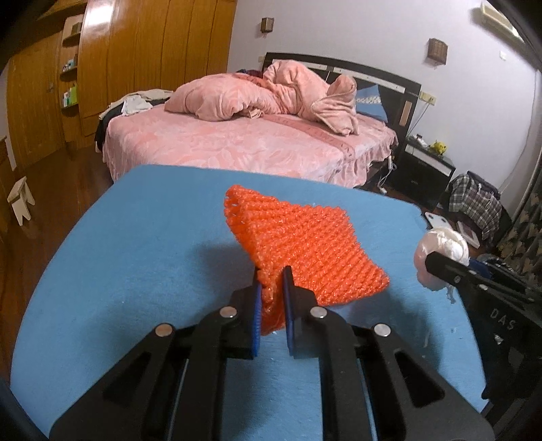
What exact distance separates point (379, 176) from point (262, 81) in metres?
1.109

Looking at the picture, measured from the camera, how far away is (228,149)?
0.554 m

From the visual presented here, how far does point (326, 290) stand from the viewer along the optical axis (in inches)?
4.87

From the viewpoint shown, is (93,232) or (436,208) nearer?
(93,232)

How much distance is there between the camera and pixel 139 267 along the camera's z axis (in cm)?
18.6

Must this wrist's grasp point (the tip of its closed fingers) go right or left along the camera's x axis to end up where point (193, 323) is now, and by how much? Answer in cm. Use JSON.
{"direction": "left", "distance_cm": 6.7}

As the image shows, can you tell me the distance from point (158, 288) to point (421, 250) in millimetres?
245

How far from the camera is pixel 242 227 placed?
13.3cm

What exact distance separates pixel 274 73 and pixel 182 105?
2.085 ft

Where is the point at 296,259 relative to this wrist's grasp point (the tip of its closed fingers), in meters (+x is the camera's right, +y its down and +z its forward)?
(0.016, -0.012, 0.000)

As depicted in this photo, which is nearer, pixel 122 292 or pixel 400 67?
pixel 122 292

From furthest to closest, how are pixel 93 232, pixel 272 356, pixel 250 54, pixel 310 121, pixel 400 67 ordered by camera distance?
pixel 250 54 > pixel 400 67 > pixel 310 121 > pixel 93 232 > pixel 272 356

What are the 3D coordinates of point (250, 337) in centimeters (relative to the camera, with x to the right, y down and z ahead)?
(-0.8, 4.0, 6.5)

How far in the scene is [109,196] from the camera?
267 mm

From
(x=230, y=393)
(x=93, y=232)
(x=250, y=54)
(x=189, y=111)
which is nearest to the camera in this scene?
(x=230, y=393)

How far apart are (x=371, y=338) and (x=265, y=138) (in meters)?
0.703

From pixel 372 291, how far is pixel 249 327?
11.7 cm

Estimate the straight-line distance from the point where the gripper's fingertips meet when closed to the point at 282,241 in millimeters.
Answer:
24

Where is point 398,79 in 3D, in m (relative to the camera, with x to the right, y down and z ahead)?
(1.210, -1.384, 1.365)

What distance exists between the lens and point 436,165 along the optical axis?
1.267 m

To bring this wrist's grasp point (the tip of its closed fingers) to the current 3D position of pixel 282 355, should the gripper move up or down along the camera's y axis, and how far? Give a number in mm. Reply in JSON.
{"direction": "down", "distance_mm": 72}

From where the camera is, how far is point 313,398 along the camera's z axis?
0.117 metres

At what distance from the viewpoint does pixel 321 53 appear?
1.740 m

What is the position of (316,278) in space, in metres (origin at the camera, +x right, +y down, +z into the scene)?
(0.028, 0.035, 0.126)

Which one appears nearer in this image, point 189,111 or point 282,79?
point 189,111

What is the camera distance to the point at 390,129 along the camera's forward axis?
4.992 feet

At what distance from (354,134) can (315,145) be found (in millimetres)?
456
